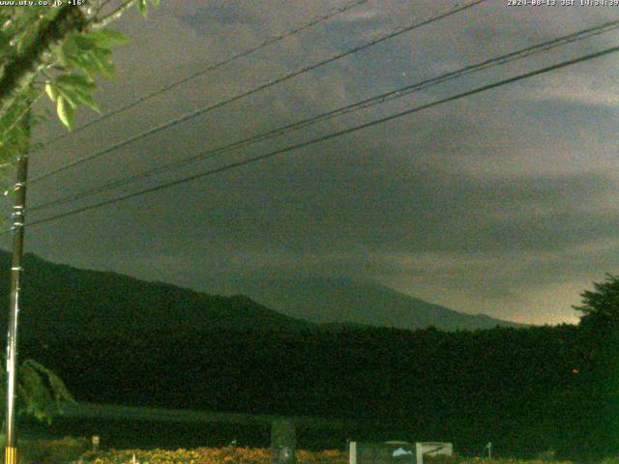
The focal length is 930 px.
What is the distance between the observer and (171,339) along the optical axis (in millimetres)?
40000

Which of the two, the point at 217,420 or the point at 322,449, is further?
the point at 217,420

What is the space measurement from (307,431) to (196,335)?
12.7 metres

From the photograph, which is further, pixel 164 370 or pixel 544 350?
pixel 164 370

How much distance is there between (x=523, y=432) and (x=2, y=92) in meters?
25.0

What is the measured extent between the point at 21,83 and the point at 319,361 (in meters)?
32.6

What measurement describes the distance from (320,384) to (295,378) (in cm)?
118

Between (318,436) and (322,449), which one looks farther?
(318,436)

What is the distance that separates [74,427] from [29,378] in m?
17.6

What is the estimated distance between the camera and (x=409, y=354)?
109 feet

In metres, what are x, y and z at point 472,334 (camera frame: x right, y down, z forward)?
(5.48, 3.46, 31.39)

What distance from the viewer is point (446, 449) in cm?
1450

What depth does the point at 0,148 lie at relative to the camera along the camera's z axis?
15.6ft

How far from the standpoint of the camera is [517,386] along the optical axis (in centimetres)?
2966

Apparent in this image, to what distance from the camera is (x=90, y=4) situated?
377 cm

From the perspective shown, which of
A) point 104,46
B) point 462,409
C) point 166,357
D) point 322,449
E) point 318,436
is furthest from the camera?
point 166,357

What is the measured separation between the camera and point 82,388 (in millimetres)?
42188

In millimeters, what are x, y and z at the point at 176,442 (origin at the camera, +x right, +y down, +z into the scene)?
(-3523, 5572, 24734)

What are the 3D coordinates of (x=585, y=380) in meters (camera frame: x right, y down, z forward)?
(6.35, 3.41, 21.47)

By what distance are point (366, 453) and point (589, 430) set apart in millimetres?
9681

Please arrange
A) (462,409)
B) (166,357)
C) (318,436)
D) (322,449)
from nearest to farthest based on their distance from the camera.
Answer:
1. (322,449)
2. (318,436)
3. (462,409)
4. (166,357)

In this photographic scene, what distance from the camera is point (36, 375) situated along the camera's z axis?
1347 cm

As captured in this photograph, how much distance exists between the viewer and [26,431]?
28.9m
